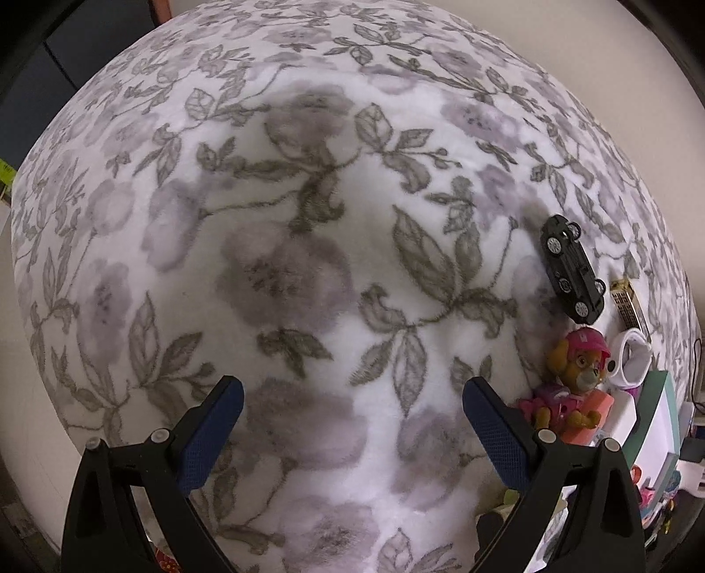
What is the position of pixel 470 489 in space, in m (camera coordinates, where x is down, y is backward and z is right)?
(0.114, -0.126, 0.073)

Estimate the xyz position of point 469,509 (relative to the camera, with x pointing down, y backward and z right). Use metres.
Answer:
(0.131, -0.123, 0.076)

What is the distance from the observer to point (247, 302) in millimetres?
132

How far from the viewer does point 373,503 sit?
121 millimetres

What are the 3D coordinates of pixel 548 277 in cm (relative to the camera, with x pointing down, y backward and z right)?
(-1.7, -15.0, 13.5)

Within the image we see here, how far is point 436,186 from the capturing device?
0.151 m

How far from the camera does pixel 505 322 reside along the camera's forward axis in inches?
5.60

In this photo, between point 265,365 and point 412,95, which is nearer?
point 265,365

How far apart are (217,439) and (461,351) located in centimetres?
12.4

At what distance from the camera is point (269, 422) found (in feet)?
0.406

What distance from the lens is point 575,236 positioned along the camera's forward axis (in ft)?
0.435

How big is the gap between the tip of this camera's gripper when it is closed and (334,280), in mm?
48

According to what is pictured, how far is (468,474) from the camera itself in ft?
0.417

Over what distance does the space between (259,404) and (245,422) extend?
14 mm

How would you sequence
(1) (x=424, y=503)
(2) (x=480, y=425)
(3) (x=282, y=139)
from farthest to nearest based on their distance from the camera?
(3) (x=282, y=139), (1) (x=424, y=503), (2) (x=480, y=425)

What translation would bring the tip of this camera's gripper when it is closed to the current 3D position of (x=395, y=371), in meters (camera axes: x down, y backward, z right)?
(0.000, -0.002, 0.022)

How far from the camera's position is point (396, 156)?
0.152 metres

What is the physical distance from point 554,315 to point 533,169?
118mm

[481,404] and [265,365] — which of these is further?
[265,365]

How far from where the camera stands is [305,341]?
0.432ft

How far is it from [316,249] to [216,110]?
0.146 meters

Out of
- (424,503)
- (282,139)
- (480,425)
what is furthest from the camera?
(282,139)

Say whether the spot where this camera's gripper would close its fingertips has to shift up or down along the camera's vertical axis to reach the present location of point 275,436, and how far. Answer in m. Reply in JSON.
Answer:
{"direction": "down", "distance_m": 0.033}

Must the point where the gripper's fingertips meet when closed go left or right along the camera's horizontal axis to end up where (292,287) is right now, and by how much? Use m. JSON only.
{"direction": "left", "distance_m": 0.029}

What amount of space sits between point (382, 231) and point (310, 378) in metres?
0.086

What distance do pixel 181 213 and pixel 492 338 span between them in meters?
0.200

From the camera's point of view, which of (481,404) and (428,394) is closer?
(481,404)
